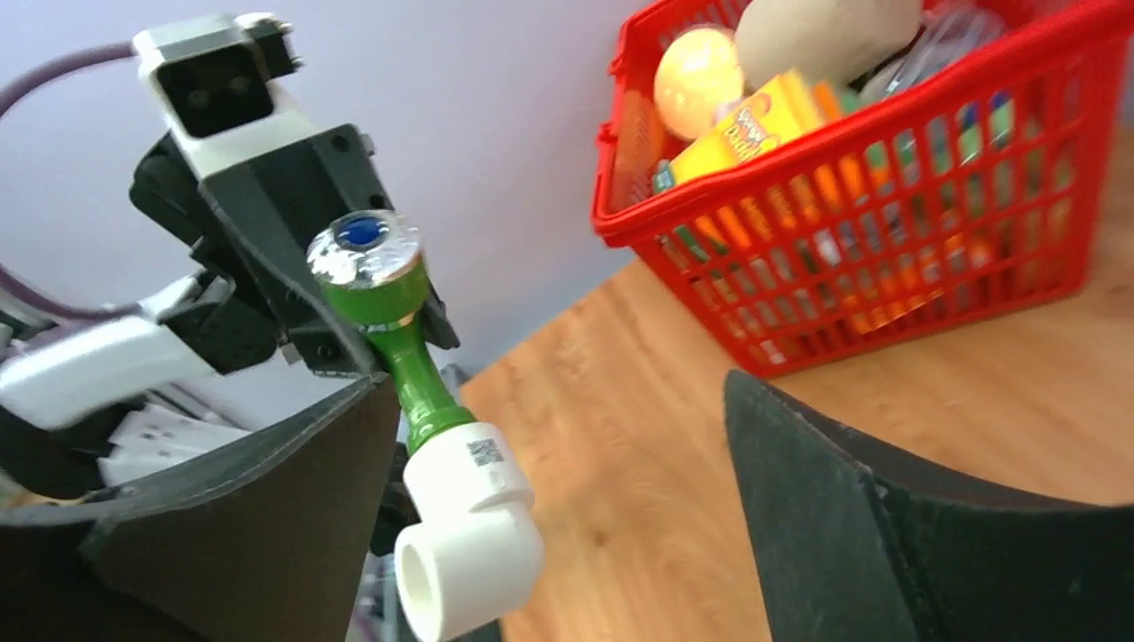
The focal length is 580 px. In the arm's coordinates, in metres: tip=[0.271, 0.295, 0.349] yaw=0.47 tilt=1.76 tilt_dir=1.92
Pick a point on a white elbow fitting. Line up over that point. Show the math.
White elbow fitting: pixel (466, 554)
Spot straight below the gripper: below the picture
Gap right in the picture ≈ -0.041 m
Gap up in the picture ≈ -0.021 m (measured parallel to the ground, though from here the point appears above the landing spot)
Picture right, in the arm's axes = (cos(yaw), sin(yaw)) = (cos(0.47), sin(0.47)) = (0.892, 0.453)
Picture up, in the arm's axes = (-sin(yaw), cos(yaw)) = (-0.453, 0.892)
Move = gap right × picture right + gap up × picture up = -0.041 × (0.892, 0.453) + (-0.021) × (-0.453, 0.892) = (-0.027, -0.037) m
Goal = tip + move = (0.271, 0.295) + (-0.027, -0.037) = (0.244, 0.258) m
Length of the move = √((-0.027)² + (-0.037)²) = 0.046 m
Lined up to begin with (within 0.02 m)? 0.046 ≥ 0.02, so no
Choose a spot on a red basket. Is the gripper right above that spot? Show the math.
Red basket: pixel (797, 310)
Spot straight below the gripper: below the picture
Gap right in the picture ≈ 0.079 m
Gap up in the picture ≈ 0.255 m
Picture right, in the arm's axes = (cos(yaw), sin(yaw)) = (cos(0.47), sin(0.47)) = (0.892, 0.453)
Picture up, in the arm's axes = (-sin(yaw), cos(yaw)) = (-0.453, 0.892)
Move = gap right × picture right + gap up × picture up = 0.079 × (0.892, 0.453) + 0.255 × (-0.453, 0.892) = (-0.045, 0.263) m
Goal = tip + move = (0.271, 0.295) + (-0.045, 0.263) = (0.226, 0.558) m
Length of the move = √((-0.045)² + 0.263²) = 0.267 m
Lined up (within 0.02 m)? 0.267 ≥ 0.02, so no
